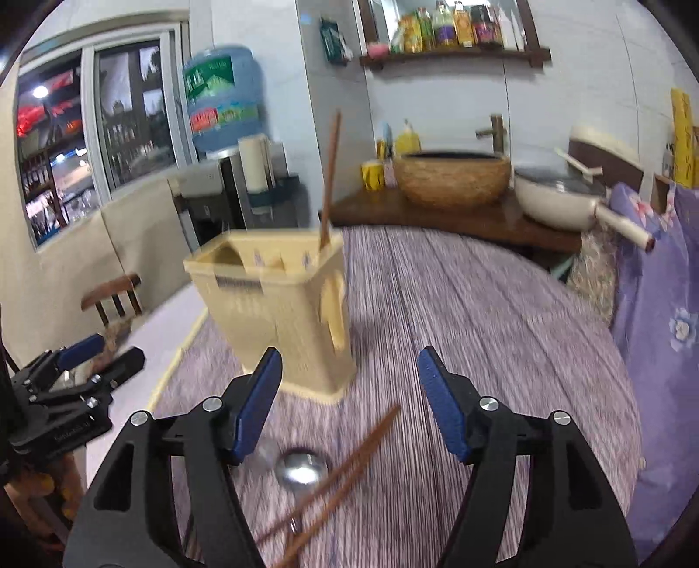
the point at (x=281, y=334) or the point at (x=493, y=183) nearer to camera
The point at (x=281, y=334)

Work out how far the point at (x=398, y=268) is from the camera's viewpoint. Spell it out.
Four hundred sixty-nine millimetres

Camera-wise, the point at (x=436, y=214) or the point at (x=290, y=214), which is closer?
The point at (x=436, y=214)

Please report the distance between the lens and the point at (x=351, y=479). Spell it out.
One hundred eighty millimetres

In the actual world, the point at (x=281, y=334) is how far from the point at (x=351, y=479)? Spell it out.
One hundred thirty-eight millimetres

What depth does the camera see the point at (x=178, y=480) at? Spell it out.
One hundred seventy-two millimetres

